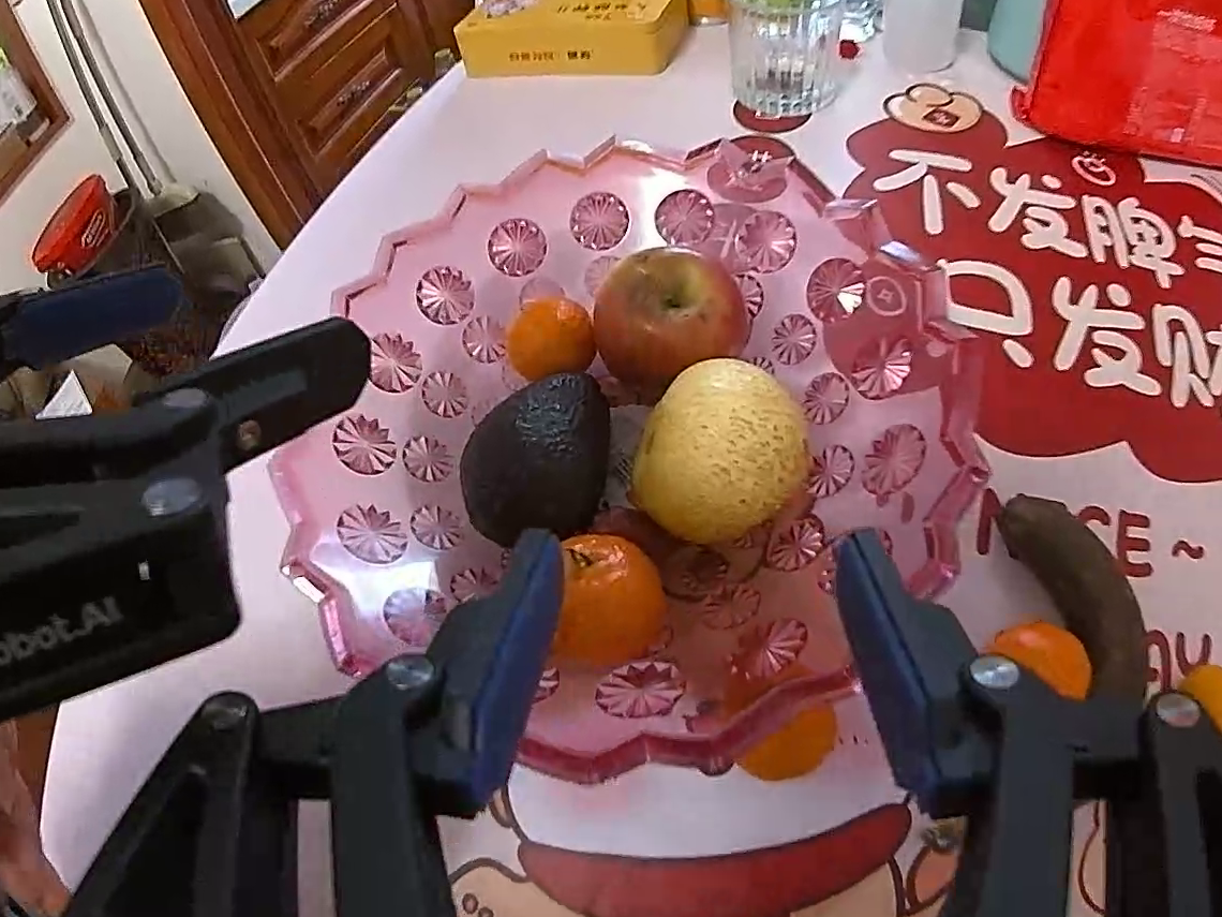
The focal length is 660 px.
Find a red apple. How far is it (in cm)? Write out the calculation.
Position in the image: (671, 307)
Edges: (597, 351), (732, 278)
Size in pixels = sqrt((732 - 597)^2 + (351 - 278)^2) = 153 px
True size: about 6.4 cm
Depth = focal length * true size / size in pixels = 660 * 6.4 / 153 = 27.6 cm
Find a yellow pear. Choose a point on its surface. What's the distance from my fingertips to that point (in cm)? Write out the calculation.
Where the fingertips would meet: at (704, 554), depth: about 12.9 cm
Yellow pear: at (721, 449), depth: about 21.4 cm
Ahead = object depth - fingertip depth = 21.4 - 12.9 = 8.5 cm
Right of the fingertips: about 0.6 cm
Down from the fingertips: about -1.2 cm
Distance = sqrt(ahead^2 + right^2 + down^2) = sqrt(8.5^2 + 0.6^2 + (-1.2)^2) = 8.6 cm
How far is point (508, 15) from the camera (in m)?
0.474
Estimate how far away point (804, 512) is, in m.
0.251
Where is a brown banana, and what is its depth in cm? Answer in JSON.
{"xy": [1084, 591], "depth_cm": 21.5}
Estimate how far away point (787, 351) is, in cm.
29.5
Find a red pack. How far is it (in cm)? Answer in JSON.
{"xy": [1180, 55], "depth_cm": 32.1}
